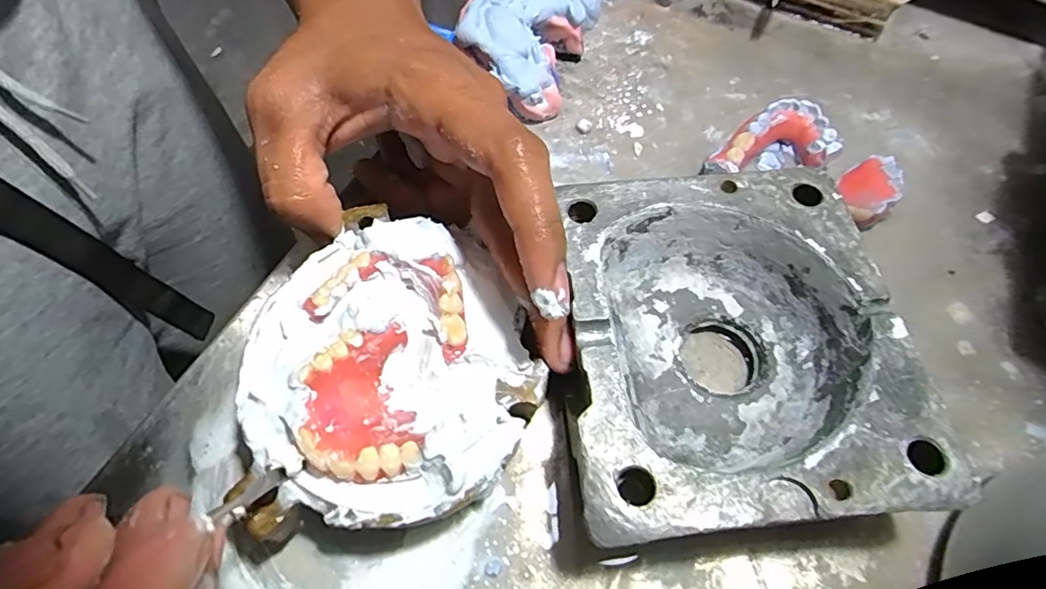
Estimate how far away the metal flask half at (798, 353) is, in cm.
20.1
